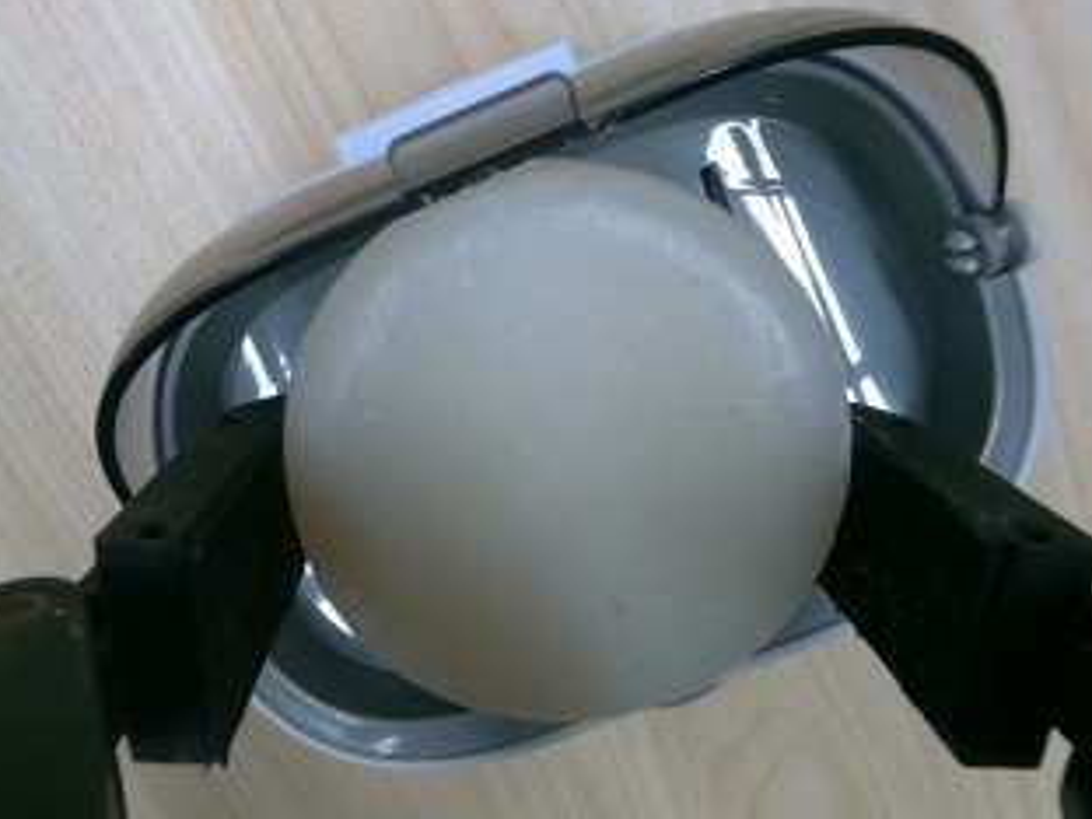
the round cream-white soap bar at pixel <568, 421> span across	2.4 inches
the round cream-white soap bar at pixel <568, 421> depth estimate	3.0 inches
